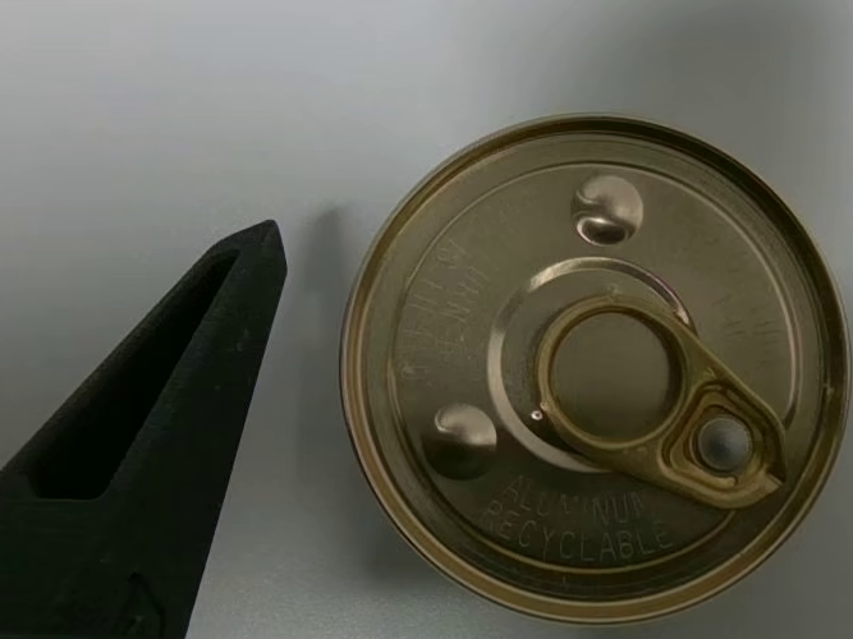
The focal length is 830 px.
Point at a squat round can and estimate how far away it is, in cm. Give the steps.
Location: (596, 343)
Edges: (342, 368), (847, 368)
Size in pixels = 847 - 342 = 505 px
Physical size: about 6.8 cm
Depth = focal length * physical size / size in pixels = 830 * 6.8 / 505 = 11.2 cm
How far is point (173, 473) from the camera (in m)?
0.083
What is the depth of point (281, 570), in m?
0.141
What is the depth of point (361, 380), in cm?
11.1
